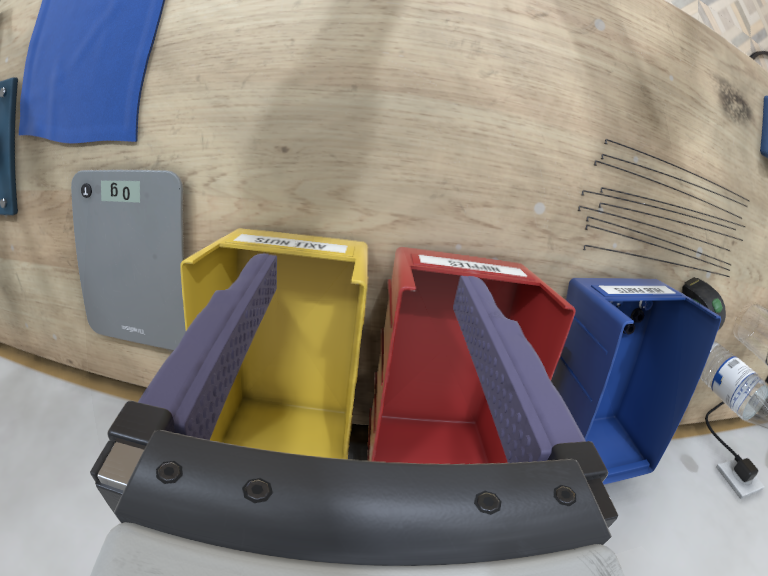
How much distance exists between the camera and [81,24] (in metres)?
0.279

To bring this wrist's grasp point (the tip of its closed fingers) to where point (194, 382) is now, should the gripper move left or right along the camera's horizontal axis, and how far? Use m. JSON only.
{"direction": "left", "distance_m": 0.039}

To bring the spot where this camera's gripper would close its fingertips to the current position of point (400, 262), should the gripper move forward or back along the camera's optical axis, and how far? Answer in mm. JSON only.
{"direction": "forward", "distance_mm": 174}

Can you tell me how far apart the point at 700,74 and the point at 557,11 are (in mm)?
219

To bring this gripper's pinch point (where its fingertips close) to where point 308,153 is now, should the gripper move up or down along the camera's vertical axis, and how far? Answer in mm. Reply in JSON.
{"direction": "up", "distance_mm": 132}

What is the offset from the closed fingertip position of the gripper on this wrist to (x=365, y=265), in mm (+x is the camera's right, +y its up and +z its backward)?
(-8, 16, -152)

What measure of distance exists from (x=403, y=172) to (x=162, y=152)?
26.6cm

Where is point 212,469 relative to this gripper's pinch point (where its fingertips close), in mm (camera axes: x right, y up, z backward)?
(-20, -32, 115)

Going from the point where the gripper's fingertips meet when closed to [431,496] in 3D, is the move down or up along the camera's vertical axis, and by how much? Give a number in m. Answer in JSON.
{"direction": "down", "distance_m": 0.036}

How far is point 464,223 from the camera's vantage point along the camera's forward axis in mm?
388

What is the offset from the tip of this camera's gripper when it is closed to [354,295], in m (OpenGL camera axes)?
(-0.025, -0.011, -0.245)

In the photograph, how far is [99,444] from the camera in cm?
36.3

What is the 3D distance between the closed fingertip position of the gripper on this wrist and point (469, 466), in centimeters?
11.4

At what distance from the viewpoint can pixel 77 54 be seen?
294mm

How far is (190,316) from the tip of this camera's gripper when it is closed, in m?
0.204

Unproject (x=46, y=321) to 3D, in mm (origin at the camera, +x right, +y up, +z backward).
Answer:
(-527, -52, -430)

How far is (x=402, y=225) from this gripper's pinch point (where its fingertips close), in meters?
0.231

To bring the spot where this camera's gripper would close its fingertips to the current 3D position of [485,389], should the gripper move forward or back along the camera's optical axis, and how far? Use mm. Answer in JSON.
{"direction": "back", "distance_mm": 47}

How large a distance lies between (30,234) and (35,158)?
0.112m

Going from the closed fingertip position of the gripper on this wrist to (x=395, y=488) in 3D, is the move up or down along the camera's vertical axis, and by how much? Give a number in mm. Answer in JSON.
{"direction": "down", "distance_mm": 35}
